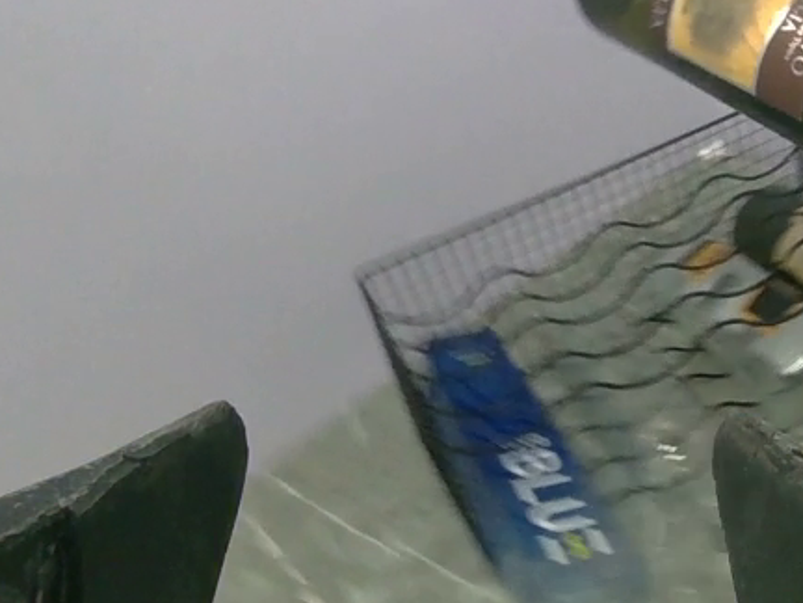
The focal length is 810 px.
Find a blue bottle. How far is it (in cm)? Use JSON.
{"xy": [558, 548], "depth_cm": 42.7}
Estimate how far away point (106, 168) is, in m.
0.55
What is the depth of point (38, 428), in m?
0.57
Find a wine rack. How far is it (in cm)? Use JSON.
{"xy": [536, 272], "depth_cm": 80.9}
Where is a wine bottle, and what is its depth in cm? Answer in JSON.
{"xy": [744, 12], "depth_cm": 34.4}
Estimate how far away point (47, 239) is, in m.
0.54
